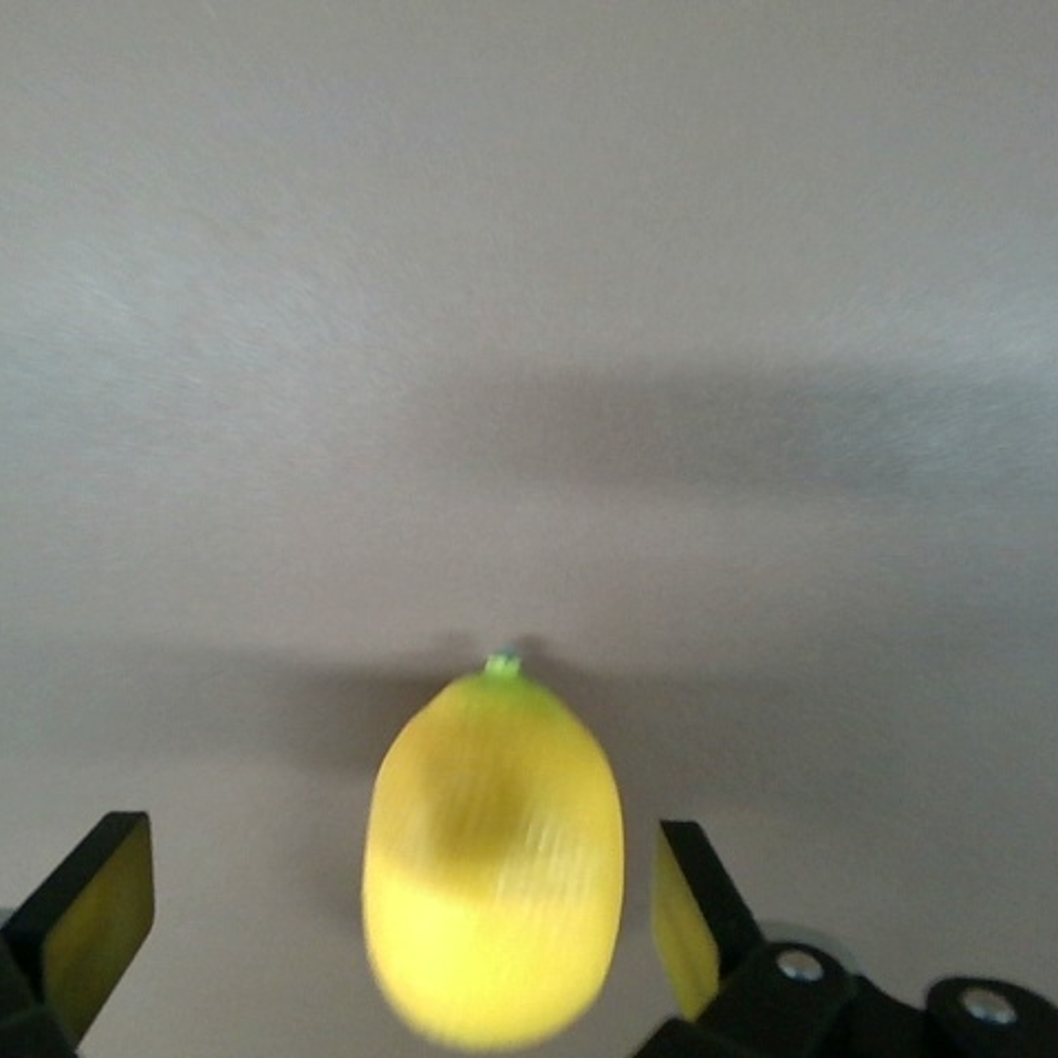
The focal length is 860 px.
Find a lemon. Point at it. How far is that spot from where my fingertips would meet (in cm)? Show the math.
Where the fingertips would meet: pixel (405, 861), depth ~ 16.4 cm
Lemon: pixel (492, 849), depth ~ 18.4 cm
Forward = object depth - fingertip depth = 18.4 - 16.4 = 2.0 cm
Right of the fingertips ~ 1.8 cm
Down from the fingertips ~ 0.5 cm
Straight-line distance = sqrt(forward**2 + right**2 + down**2) = sqrt(2.0**2 + 1.8**2 + 0.5**2) = 2.7 cm
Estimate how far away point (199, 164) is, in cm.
21.7
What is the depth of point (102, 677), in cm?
24.2
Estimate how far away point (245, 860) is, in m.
0.250
